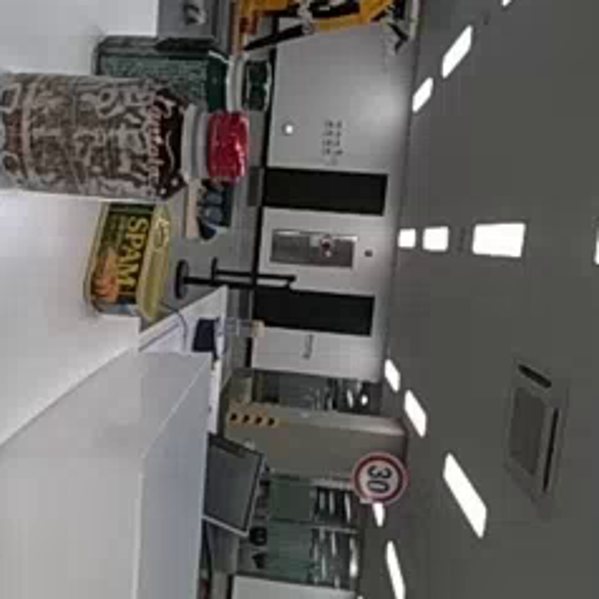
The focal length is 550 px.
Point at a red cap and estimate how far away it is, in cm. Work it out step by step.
Position in the image: (230, 127)
Endpoints: (227, 114), (227, 179)
Apparent size = 179 − 114 = 65 px
Physical size ≈ 3.5 cm
Depth = focal length × physical size / apparent size = 550 × 3.5 / 65 = 29.6 cm
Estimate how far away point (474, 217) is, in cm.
505.5
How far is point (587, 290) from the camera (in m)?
3.177
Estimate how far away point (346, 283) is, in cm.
752.2
